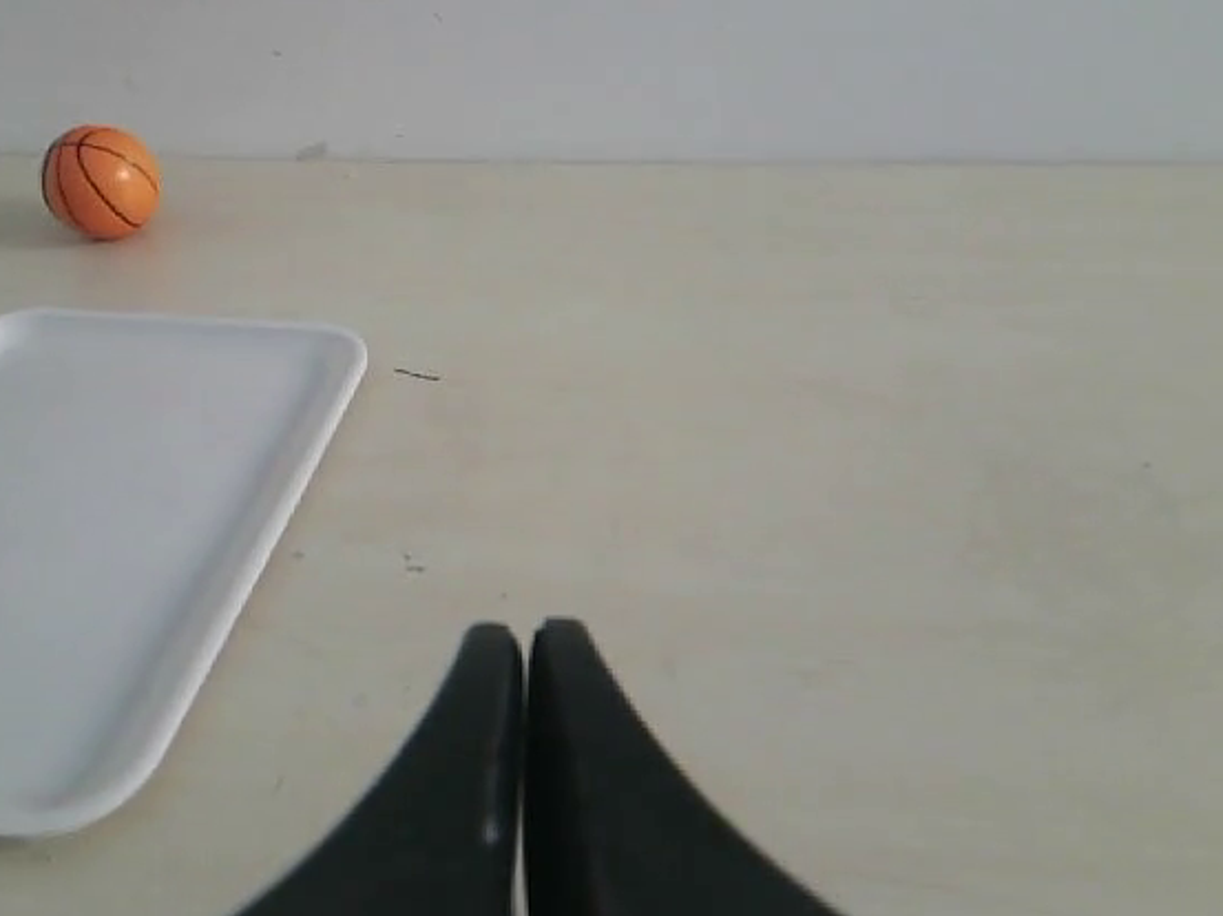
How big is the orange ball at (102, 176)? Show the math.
True span ~ 5.8 cm
Edges: (77, 228), (125, 131)
Span in the image = sqrt((125 - 77)**2 + (228 - 131)**2) = 108 px
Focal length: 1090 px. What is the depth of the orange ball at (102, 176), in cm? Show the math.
Depth = focal length * true span / span in the image = 1090 * 5.8 / 108 = 58.5 cm
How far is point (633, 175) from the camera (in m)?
0.652
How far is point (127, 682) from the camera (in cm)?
34.7
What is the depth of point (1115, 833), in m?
0.293
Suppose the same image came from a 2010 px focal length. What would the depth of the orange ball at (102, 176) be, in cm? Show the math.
Depth = focal length * true span / span in the image = 2010 * 5.8 / 108 = 107.9 cm
